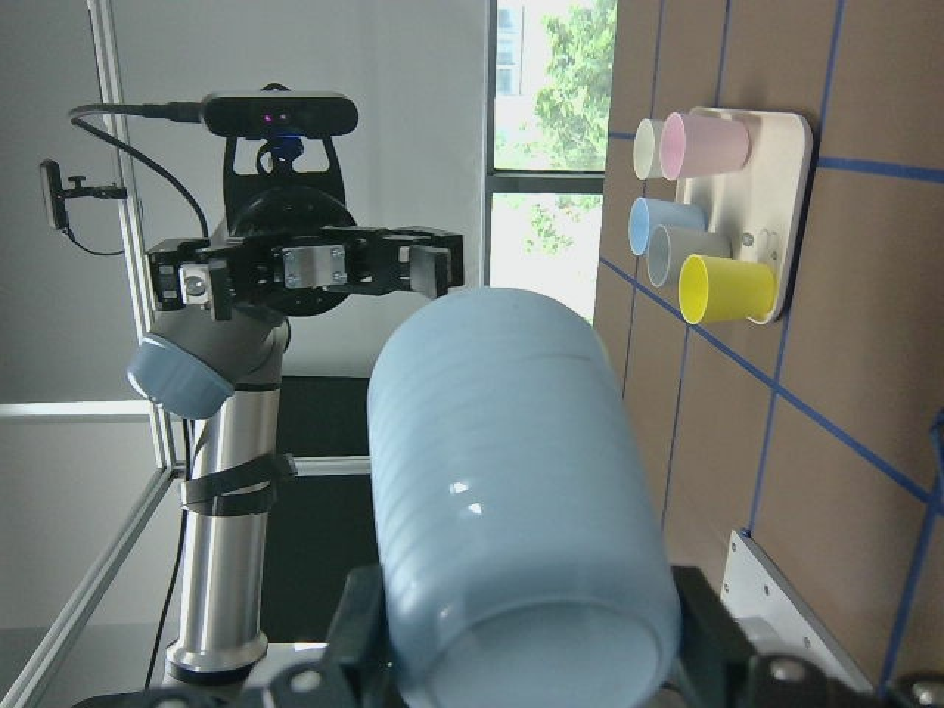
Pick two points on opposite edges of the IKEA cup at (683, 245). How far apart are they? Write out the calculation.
True size ≈ 9.0 cm
Edges: (646, 264), (712, 232)
Size in the image = √((712 - 646)² + (264 - 232)²) = 73 px
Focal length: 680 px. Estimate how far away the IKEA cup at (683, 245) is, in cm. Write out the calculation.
Depth = focal length × true size / size in the image = 680 × 9.0 / 73 = 83.8 cm
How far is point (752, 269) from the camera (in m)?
0.734
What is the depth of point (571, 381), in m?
0.154
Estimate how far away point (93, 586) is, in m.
1.156
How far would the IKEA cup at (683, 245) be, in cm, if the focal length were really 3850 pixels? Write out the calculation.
Depth = focal length × true size / size in the image = 3850 × 9.0 / 73 = 474.7 cm
